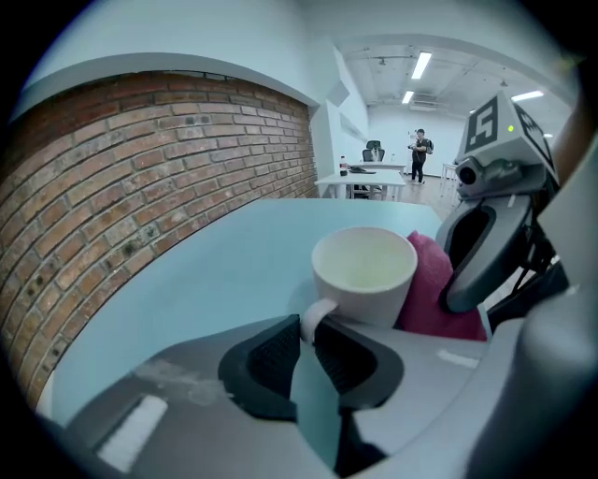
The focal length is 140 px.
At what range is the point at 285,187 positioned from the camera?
0.952 metres

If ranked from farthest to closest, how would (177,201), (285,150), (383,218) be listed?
(285,150) → (177,201) → (383,218)

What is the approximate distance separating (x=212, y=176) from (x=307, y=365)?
2.261ft

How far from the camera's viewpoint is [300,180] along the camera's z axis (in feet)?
3.614

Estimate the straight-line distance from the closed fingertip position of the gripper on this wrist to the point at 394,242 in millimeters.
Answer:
96

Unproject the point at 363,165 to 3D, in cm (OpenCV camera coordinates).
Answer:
(106.9, -136.5, 215.0)

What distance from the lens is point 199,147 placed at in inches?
16.83

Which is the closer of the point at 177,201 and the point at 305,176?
the point at 177,201

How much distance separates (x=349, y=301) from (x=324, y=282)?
0.023m

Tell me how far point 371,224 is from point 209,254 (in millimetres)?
418

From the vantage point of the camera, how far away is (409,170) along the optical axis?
3.404 m

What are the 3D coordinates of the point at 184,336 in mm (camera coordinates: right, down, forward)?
(-170, 134, 146)

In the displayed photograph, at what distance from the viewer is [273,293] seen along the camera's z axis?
203mm

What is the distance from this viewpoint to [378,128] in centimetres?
316.2

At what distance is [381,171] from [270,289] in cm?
139.3

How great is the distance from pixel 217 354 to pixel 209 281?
242 millimetres

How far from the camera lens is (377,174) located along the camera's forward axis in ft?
3.298

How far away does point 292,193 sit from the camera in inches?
41.14

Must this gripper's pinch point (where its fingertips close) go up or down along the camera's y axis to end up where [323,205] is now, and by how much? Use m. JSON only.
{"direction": "up", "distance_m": 0.190}

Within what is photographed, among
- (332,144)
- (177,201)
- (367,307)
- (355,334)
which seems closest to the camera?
(355,334)

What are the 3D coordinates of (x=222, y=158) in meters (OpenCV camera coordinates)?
(-0.357, -0.384, 0.530)

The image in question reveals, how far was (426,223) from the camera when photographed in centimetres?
29.3

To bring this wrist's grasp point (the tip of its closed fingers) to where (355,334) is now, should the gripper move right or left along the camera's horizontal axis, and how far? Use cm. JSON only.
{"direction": "right", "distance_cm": 2.3}

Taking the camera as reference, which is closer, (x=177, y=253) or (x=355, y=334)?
(x=355, y=334)

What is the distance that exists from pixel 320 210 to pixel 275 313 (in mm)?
350

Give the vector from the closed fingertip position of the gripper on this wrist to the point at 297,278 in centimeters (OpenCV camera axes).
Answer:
(-1.5, 0.2, 11.1)
